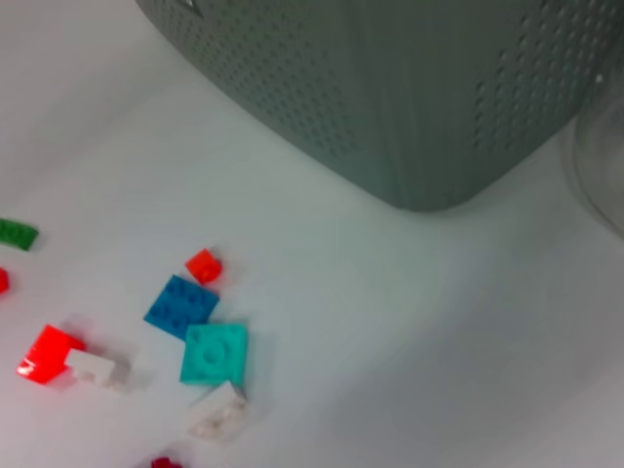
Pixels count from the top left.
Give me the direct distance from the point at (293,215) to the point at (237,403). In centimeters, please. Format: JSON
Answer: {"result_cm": 11.4}
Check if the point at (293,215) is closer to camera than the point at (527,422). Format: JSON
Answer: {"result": false}
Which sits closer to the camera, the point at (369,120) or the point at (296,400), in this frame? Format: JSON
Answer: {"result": "point at (369,120)"}
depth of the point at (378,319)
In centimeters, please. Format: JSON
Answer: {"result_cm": 31.2}
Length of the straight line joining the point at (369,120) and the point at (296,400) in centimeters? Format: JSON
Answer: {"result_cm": 14.6}
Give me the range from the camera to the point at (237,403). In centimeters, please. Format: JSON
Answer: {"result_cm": 30.1}
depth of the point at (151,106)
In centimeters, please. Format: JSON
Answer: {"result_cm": 43.1}
